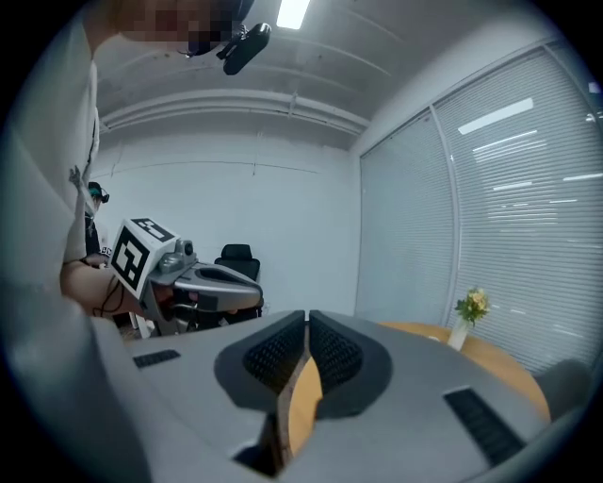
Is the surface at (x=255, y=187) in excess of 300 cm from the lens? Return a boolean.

false

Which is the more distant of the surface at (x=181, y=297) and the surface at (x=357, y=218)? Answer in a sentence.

I'd go with the surface at (x=357, y=218).

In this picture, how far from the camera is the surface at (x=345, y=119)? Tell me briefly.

Roughly 149 cm.

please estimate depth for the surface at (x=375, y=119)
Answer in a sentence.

I'd estimate 137 cm.

